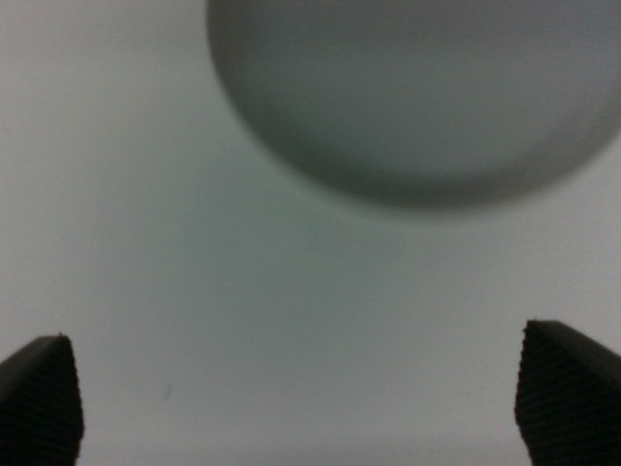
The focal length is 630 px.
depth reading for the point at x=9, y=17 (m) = 0.28
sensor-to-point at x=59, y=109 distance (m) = 0.27
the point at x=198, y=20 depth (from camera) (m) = 0.28
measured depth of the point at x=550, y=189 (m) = 0.27
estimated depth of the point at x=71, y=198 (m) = 0.27
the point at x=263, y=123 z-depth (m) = 0.27
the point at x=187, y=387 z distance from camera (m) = 0.26
